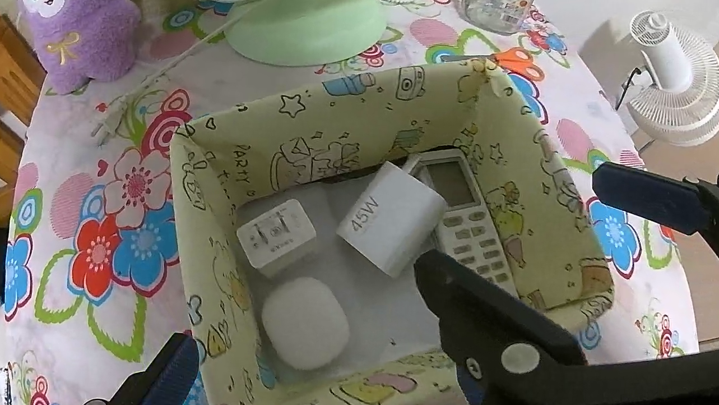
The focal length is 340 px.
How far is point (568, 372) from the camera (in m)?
0.04
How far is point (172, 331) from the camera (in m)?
0.22
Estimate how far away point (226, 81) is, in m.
0.29
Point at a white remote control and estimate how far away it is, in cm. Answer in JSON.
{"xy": [468, 216], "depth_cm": 21.3}
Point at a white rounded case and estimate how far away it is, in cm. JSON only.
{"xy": [305, 325], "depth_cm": 19.4}
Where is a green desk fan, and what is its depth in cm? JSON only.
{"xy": [305, 14], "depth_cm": 28.6}
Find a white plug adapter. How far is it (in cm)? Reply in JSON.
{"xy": [275, 238], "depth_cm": 18.4}
